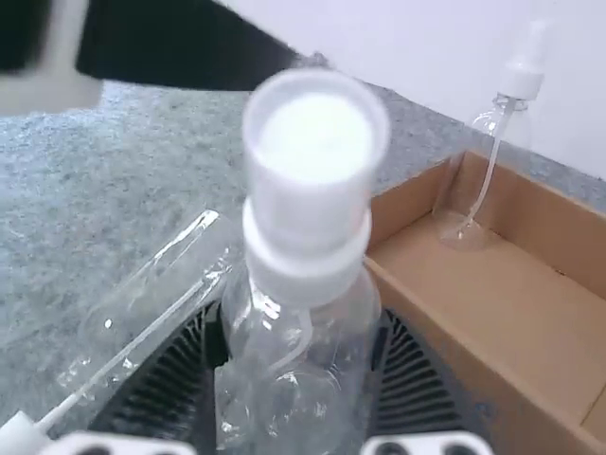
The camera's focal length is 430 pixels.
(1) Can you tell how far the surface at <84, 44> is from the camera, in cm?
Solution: 7.6 centimeters
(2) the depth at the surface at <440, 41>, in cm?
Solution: 45.4 centimeters
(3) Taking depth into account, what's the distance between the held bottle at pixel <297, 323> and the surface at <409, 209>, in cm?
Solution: 21.9 centimeters
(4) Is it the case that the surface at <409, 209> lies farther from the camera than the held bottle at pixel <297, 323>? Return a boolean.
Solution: true
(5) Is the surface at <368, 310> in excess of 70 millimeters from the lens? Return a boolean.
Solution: true
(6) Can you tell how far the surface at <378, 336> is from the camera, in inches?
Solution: 4.7 inches
